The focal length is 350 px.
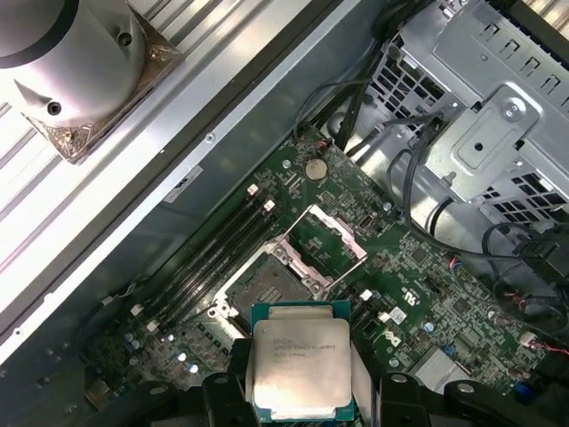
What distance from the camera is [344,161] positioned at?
330 mm

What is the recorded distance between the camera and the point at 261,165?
0.33 m

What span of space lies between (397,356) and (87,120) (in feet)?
1.22

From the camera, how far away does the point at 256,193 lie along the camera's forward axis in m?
0.32

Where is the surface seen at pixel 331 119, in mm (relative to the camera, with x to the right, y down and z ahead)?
(48, -97, 350)

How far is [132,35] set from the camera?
0.34 meters

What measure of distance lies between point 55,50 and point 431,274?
0.36 meters

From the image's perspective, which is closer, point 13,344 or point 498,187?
point 13,344

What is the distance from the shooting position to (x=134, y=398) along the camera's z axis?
10.1 cm

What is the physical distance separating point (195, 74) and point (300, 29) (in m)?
0.21

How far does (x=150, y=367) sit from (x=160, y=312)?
0.168 ft

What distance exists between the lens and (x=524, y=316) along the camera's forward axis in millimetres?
309

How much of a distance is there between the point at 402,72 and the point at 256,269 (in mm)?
205

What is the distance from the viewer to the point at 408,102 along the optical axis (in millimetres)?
303

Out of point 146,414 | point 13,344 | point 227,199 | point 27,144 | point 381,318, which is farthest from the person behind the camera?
point 27,144

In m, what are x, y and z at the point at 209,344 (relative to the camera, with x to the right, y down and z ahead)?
(-0.066, 0.115, 0.317)

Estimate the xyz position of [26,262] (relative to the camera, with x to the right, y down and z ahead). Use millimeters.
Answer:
(-257, 46, 351)

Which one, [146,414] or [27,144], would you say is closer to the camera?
[146,414]

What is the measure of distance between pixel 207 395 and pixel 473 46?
27.9cm

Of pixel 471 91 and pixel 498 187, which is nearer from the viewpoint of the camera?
pixel 471 91

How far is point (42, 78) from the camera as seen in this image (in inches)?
11.29

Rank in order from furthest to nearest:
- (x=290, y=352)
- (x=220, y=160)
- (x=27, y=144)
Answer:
1. (x=27, y=144)
2. (x=220, y=160)
3. (x=290, y=352)

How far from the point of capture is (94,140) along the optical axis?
1.165 feet
